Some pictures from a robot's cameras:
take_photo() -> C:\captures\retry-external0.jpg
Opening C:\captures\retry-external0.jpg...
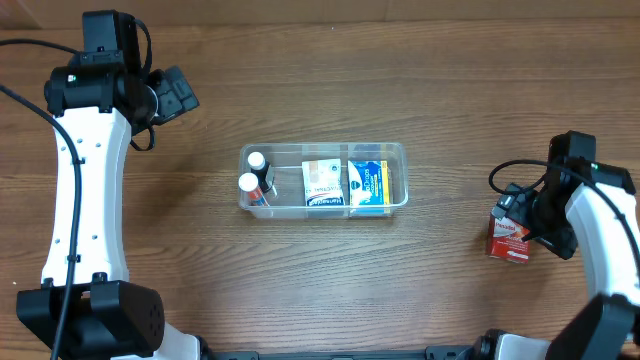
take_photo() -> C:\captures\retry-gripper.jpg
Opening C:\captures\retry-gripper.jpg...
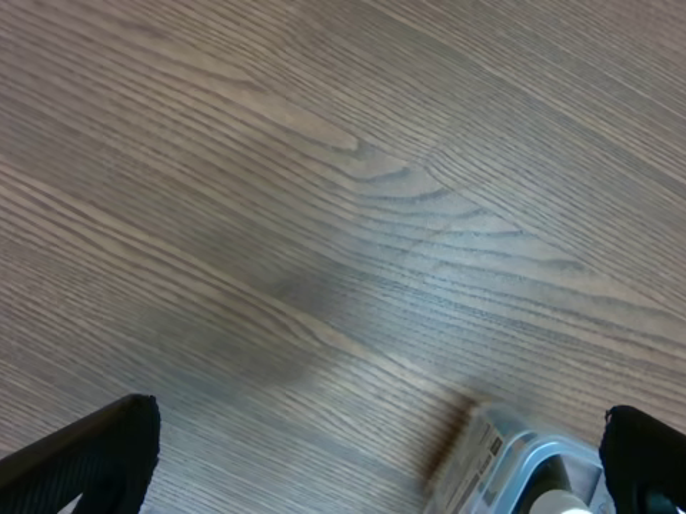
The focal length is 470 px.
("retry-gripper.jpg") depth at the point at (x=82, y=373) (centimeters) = 31.2
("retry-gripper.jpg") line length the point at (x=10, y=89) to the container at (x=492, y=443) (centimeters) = 38.1
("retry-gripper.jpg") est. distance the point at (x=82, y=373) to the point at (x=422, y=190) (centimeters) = 25.5
